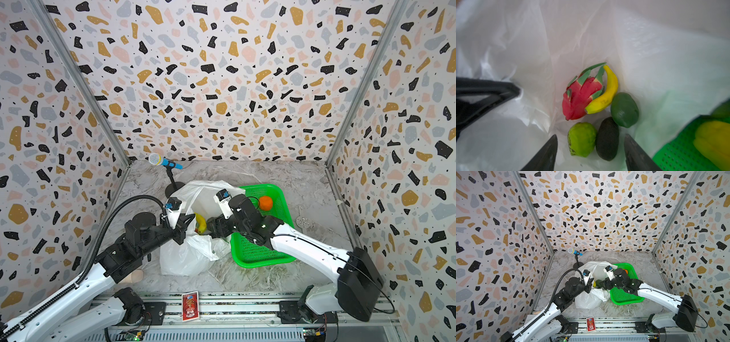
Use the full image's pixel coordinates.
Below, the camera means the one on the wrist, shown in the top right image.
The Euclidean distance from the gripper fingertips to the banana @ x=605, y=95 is 6.4 inches.
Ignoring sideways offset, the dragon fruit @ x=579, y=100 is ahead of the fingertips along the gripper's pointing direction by 5.3 inches.
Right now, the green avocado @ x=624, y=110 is 5.4 inches from the gripper tips.
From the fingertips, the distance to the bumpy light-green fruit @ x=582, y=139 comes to 5.4 inches.
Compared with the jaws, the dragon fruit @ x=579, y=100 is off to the left.
